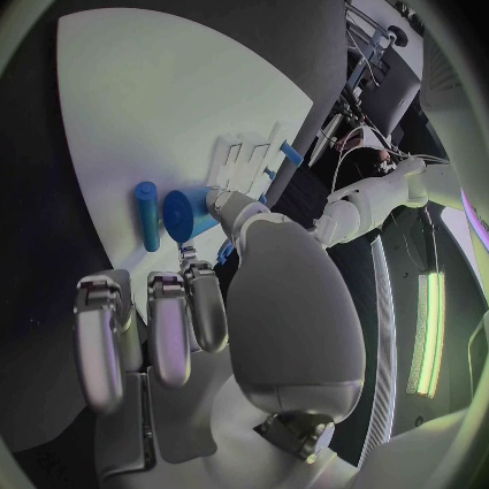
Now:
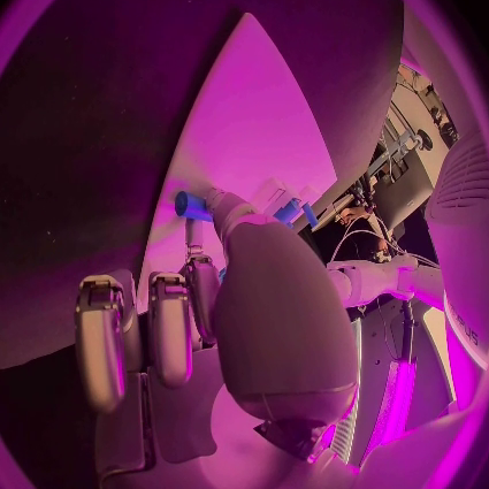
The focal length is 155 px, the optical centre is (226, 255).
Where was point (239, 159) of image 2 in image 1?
[162, 142]
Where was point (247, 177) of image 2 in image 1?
[188, 153]
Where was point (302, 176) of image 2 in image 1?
[263, 117]
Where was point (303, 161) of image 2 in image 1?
[255, 100]
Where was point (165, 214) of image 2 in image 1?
[114, 242]
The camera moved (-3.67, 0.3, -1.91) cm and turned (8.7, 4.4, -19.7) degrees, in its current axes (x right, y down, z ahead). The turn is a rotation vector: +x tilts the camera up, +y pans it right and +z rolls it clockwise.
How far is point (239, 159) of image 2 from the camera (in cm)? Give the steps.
In image 1: (162, 142)
Lens distortion: too large to triangulate
Depth by eye ≈ 10.7 cm
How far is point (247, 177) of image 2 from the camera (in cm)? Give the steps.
In image 1: (188, 153)
Lens distortion: too large to triangulate
Depth by eye ≈ 13.2 cm
